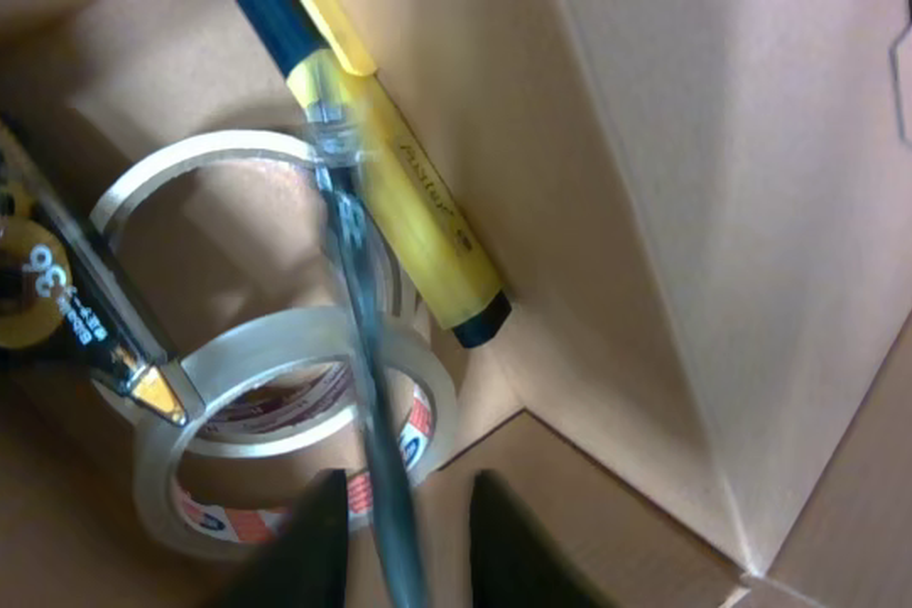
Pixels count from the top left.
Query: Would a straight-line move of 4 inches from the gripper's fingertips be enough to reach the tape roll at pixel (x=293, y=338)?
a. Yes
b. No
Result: a. Yes
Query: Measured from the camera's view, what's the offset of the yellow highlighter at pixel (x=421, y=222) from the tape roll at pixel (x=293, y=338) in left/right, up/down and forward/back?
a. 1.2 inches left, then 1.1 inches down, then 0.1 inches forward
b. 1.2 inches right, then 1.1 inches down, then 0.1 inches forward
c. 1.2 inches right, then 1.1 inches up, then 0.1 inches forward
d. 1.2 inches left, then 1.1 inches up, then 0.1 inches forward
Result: c. 1.2 inches right, then 1.1 inches up, then 0.1 inches forward
